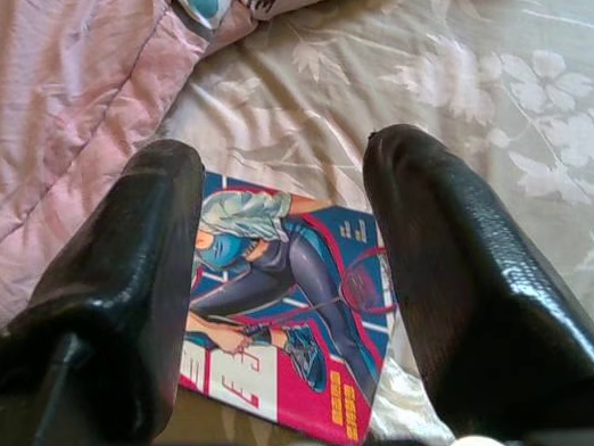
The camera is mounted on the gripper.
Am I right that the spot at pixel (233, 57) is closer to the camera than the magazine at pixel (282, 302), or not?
no
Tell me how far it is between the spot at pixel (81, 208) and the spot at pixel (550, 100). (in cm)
38.4 cm
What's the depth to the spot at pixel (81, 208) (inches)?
12.5 in
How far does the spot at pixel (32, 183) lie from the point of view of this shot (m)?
0.316 m
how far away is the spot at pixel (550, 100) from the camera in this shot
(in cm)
38.6 cm
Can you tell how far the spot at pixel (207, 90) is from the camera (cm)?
38.5 cm
